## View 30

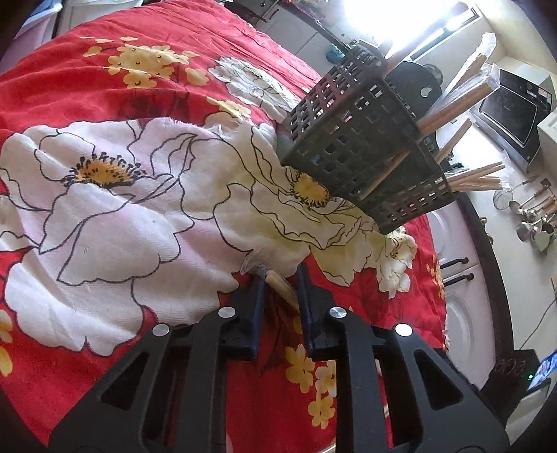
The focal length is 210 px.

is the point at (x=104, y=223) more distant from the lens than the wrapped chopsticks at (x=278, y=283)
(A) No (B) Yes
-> A
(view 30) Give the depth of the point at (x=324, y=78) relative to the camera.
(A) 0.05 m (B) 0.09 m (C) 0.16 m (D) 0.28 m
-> C
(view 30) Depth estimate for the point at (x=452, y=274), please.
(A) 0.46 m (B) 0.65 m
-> A
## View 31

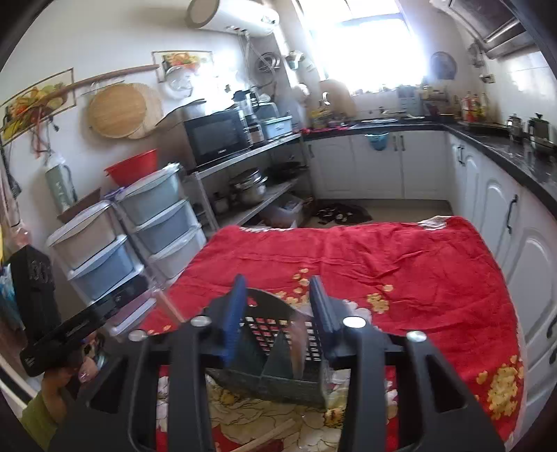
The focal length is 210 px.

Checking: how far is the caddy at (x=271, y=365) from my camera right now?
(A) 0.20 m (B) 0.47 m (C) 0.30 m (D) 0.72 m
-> A
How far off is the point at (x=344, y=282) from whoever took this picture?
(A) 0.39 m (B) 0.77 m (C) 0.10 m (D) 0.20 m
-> A
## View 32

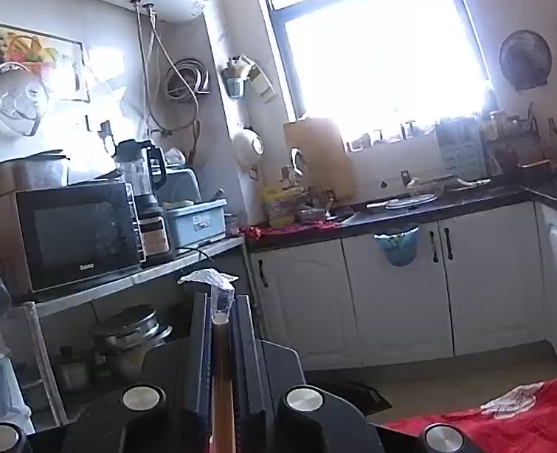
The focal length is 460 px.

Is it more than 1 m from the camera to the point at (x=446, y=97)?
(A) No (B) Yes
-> B
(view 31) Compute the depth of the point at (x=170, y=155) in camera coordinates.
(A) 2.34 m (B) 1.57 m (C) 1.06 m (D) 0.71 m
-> C
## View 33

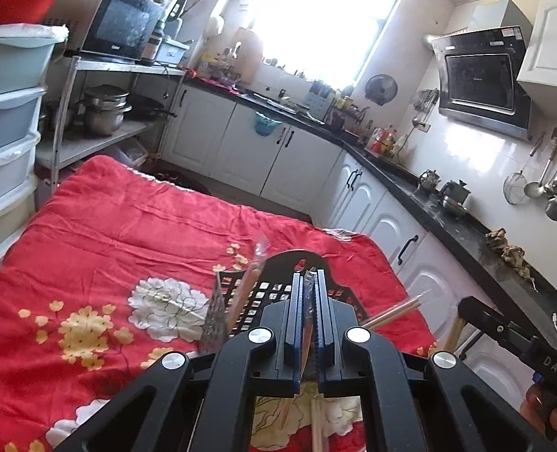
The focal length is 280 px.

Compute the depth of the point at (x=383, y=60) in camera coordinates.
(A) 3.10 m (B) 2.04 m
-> B
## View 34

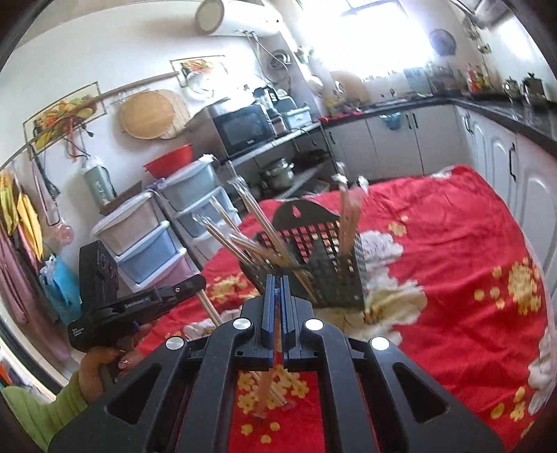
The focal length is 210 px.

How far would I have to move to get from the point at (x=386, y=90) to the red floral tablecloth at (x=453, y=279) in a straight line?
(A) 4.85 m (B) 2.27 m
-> B
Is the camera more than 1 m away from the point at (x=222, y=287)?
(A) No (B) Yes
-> A
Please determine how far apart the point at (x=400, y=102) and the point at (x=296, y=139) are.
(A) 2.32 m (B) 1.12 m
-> B
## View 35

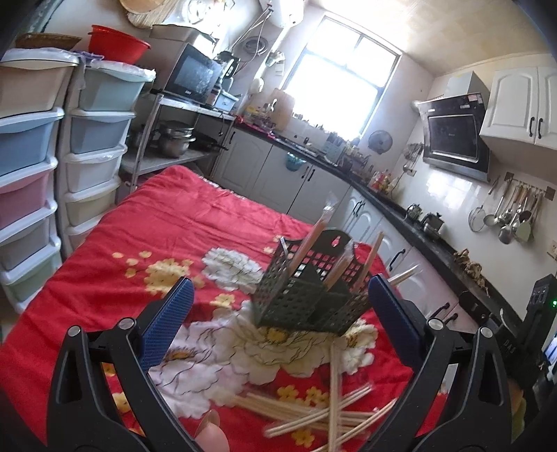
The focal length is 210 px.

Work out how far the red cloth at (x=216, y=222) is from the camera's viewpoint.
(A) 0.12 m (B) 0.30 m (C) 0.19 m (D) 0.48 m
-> D
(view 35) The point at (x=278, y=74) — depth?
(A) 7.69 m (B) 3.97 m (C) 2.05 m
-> C
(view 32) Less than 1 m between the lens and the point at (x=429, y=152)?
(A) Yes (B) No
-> B
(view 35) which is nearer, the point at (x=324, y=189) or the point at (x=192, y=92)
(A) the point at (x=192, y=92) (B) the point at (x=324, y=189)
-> A
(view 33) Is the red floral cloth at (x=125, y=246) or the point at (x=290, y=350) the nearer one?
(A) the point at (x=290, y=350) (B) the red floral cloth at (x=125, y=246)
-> A
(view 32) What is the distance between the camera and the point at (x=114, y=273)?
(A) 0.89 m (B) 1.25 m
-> B
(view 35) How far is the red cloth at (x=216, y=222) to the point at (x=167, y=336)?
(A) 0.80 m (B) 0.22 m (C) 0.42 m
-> C
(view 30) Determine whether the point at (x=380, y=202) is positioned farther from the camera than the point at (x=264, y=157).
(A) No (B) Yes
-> B
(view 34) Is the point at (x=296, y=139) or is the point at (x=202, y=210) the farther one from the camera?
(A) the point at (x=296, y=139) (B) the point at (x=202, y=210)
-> A
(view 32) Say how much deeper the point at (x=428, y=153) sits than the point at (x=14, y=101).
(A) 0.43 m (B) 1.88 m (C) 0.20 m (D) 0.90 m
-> D
